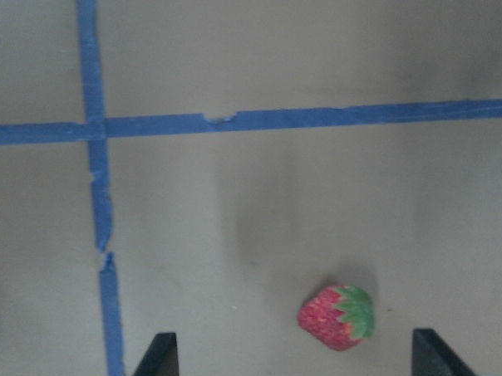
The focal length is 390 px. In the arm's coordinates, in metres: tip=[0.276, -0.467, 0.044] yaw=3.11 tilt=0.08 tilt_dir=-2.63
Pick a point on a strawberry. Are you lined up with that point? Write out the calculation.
Strawberry: pixel (338, 317)
Spot straight below the gripper: (279, 300)
Offset right in the image ≈ 0.025 m
Offset up in the image ≈ -0.001 m
Image right, in the arm's axes = (cos(yaw), sin(yaw)) = (cos(3.11), sin(3.11)) = (-1.000, 0.032)
Image up, in the arm's axes = (-sin(yaw), cos(yaw)) = (-0.032, -1.000)
Move = offset right × image right + offset up × image up = 0.025 × (-1.000, 0.032) + (-0.001) × (-0.032, -1.000) = (-0.025, 0.002) m
Goal = tip + move = (0.276, -0.467) + (-0.025, 0.002) = (0.251, -0.465) m
Distance to move = √((-0.025)² + 0.002²) = 0.025 m
Lined up (within 0.02 m)? 0.025 ≥ 0.02, so no
